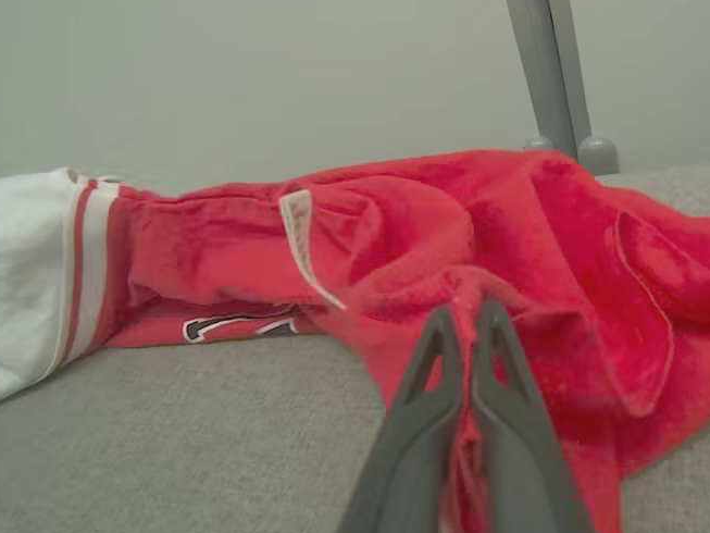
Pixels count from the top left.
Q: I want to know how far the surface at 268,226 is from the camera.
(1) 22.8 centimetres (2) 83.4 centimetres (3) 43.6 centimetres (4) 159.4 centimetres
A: 1
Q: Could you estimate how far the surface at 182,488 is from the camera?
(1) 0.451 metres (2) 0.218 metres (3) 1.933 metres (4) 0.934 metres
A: 2
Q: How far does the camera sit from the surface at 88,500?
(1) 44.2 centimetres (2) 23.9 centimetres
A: 2
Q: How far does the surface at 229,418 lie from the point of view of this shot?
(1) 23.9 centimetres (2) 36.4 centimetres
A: 1
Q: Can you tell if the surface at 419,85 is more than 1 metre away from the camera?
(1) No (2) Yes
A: 1
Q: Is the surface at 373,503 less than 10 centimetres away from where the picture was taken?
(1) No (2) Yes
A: 2
